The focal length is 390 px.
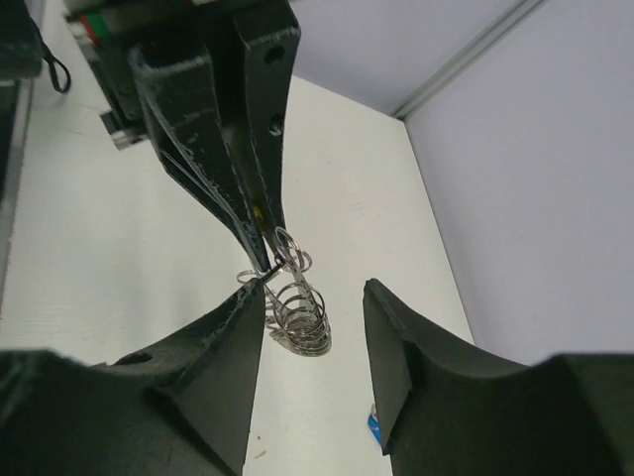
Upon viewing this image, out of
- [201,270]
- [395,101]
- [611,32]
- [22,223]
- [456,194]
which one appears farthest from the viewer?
[395,101]

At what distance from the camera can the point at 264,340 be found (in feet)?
1.523

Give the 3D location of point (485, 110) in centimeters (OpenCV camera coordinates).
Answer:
(33.8, -26.2, 77.3)

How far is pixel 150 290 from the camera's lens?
0.407 meters

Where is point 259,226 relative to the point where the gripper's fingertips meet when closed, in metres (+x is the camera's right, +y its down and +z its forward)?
(-0.027, -0.024, 0.035)

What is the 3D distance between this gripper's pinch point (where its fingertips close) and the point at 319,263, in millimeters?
419

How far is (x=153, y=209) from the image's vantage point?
0.447 meters

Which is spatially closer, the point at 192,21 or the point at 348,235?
the point at 192,21

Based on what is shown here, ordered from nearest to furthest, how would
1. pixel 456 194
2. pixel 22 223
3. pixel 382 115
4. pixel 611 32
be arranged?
pixel 22 223 < pixel 611 32 < pixel 456 194 < pixel 382 115

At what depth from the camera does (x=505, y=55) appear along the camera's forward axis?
0.751 metres

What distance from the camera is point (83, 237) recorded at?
1.277 ft

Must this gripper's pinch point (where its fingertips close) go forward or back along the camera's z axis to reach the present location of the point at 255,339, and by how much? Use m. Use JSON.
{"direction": "back", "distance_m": 0.026}

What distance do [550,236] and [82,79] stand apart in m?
0.733

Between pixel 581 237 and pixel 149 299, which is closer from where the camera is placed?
pixel 149 299

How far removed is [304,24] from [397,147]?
312mm

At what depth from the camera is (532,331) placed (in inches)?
26.05

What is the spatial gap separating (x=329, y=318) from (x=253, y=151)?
1.344 ft

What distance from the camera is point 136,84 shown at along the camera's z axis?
0.121 m

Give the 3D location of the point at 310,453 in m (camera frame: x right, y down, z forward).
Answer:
(-0.009, 0.245, 0.441)

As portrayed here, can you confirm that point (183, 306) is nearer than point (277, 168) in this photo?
No

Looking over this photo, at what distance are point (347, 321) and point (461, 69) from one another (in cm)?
61.5

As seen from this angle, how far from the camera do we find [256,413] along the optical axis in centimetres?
42.2

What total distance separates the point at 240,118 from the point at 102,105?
1.341 ft

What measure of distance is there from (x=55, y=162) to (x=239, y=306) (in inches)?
15.85

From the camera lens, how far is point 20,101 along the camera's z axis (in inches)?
15.92

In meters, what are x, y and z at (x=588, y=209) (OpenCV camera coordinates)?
(0.435, -0.050, 0.613)

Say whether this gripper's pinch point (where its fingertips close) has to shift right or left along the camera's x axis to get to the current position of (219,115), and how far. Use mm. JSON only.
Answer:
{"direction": "left", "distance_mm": 34}
